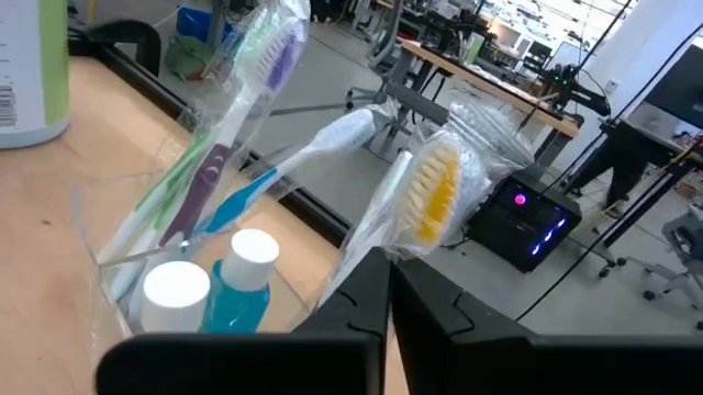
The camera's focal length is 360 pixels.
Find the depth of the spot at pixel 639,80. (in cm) The depth is 402.9 cm.
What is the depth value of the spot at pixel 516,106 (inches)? Roughly 83.9 in.
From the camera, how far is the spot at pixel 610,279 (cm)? About 258.1 cm from the camera.
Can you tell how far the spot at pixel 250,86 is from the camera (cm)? Its depth is about 15.8 cm.
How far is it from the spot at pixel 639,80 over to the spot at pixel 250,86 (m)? roughly 5.268 m
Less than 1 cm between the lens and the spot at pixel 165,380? no
